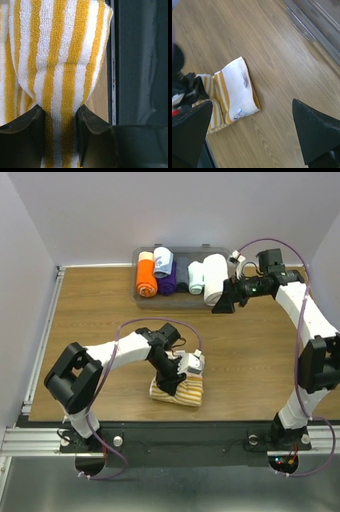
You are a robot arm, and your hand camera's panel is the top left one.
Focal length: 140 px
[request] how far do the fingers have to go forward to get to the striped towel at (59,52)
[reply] 0.006 m.
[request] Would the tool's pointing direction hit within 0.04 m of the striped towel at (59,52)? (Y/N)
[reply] N.
